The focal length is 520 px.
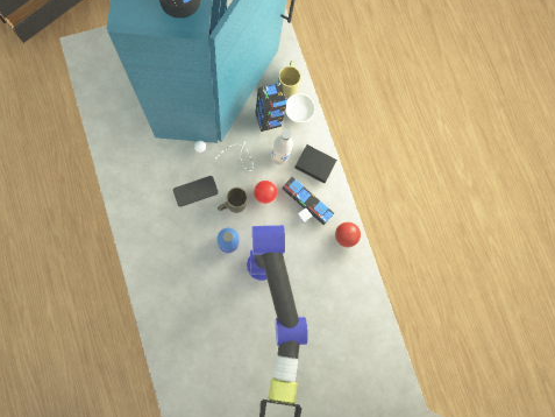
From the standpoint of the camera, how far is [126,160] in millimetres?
1751

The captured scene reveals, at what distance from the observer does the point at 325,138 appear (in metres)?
1.824

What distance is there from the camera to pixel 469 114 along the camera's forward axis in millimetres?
2710

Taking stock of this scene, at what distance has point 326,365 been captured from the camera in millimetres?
1677

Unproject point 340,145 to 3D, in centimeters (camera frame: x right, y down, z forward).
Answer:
(31.1, -31.5, 262.2)

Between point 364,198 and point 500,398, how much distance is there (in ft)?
3.631

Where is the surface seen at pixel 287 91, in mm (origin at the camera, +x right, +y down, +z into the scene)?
(35, -398, 1791)

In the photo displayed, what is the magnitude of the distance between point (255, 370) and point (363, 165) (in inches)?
51.11

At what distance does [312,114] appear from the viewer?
180.9 centimetres

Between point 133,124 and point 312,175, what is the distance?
63.8 centimetres

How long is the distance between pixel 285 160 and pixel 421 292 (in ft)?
3.764

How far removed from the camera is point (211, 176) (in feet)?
5.760

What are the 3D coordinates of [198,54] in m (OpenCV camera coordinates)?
(-0.178, -0.347, 1.173)

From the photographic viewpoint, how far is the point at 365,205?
8.442 ft

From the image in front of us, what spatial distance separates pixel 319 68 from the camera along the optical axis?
2.693 meters

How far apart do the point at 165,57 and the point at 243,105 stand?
62.8 centimetres

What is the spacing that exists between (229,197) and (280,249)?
1.499 ft

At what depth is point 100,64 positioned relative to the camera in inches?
71.20
